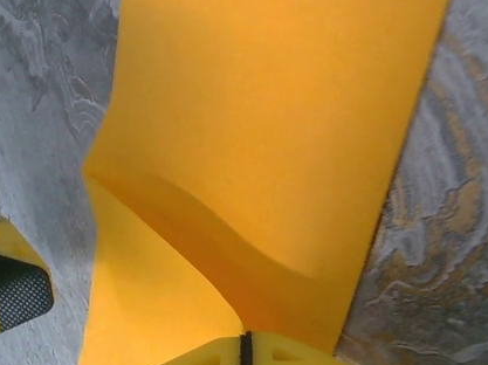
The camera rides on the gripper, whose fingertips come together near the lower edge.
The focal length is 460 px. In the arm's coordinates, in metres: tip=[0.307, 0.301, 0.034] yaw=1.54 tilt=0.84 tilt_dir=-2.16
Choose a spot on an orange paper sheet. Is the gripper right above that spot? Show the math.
Orange paper sheet: at (279, 23)
Going straight down, the gripper lands at: (297, 334)
Gap right in the image ≈ -0.001 m
Gap up in the image ≈ 0.071 m
Image right, in the arm's axes = (cos(yaw), sin(yaw)) = (cos(1.54), sin(1.54)) = (0.031, 1.000)
Image up, in the arm's axes = (-sin(yaw), cos(yaw)) = (-1.000, 0.031)
Move = gap right · image right + gap up · image up = -0.001 · (0.031, 1.000) + 0.071 · (-1.000, 0.031) = (-0.071, 0.001) m
Target = tip + move = (0.307, 0.301) + (-0.071, 0.001) = (0.236, 0.302) m
Length of the move = √((-0.071)² + 0.001²) = 0.071 m
Lined up (within 0.02 m)? 0.071 ≥ 0.02, so no
